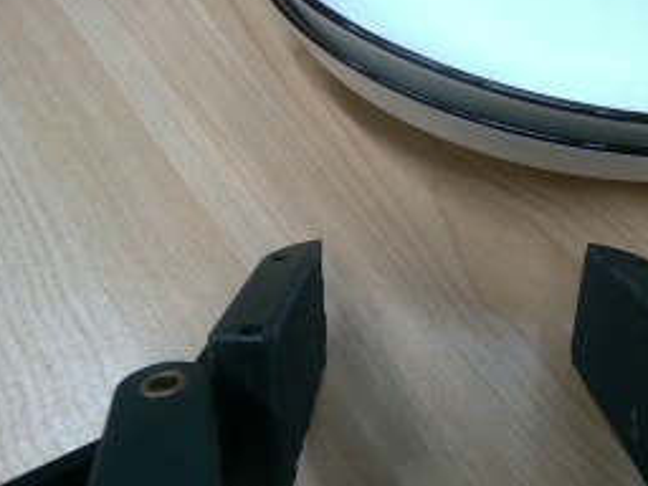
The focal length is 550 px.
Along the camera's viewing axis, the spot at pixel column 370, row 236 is 4.8 inches out.
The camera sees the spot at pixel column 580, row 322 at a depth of 3.6 inches.
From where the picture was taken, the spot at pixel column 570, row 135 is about 3.5 inches away.
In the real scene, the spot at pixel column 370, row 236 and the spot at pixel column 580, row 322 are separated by 1.9 inches, point to point.
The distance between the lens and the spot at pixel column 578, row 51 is 5.2 inches.
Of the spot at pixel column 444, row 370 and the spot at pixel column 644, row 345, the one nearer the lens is the spot at pixel column 644, row 345.
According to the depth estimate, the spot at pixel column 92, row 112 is 6.0 inches from the camera.
